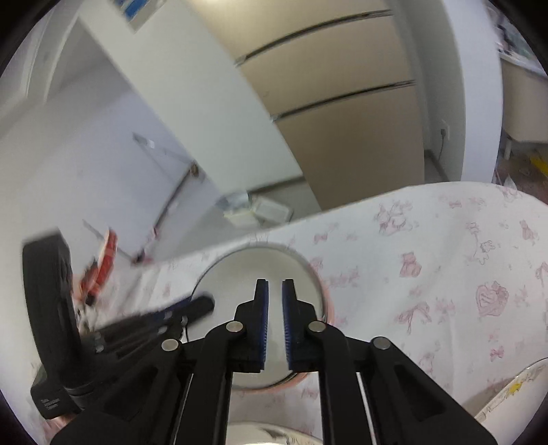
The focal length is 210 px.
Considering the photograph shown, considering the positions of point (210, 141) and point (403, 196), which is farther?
point (210, 141)

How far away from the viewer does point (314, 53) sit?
0.430 meters

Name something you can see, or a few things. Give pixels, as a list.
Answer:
- dish [274,435]

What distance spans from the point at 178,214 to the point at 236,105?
1.558 meters

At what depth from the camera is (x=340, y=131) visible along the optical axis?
0.631 metres

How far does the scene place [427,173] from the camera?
1009 mm

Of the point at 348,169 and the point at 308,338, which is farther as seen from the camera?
the point at 348,169

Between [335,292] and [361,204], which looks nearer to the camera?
[335,292]

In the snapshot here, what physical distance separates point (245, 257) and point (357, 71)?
61.9cm

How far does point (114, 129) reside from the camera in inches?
71.35

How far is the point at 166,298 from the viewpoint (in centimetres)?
32.6

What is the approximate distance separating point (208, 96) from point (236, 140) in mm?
373

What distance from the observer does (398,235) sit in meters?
0.203

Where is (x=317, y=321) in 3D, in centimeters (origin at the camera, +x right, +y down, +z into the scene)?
(1.9, 3.9, 8.4)

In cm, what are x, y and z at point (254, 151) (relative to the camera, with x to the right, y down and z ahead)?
(-13.2, -55.2, 138.2)

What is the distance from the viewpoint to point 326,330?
76 mm

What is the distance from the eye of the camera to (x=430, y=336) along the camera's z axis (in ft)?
0.421

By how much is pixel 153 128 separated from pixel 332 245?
3.065 m
